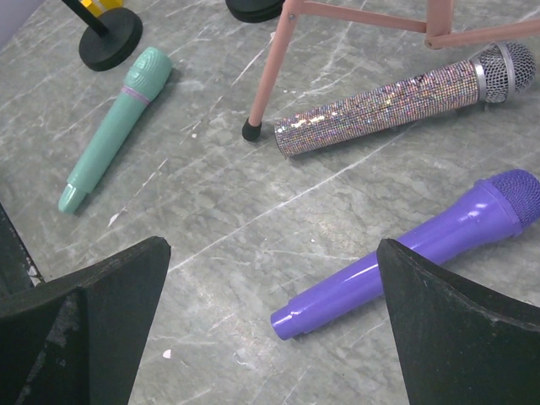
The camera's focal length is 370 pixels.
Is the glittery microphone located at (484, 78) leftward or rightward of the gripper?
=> right
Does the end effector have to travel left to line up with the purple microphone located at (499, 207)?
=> nope
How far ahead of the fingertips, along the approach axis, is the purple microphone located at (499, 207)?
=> approx. 84 millimetres
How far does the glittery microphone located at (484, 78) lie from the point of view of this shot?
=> approx. 303 millimetres
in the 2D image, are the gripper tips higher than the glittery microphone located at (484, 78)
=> nope
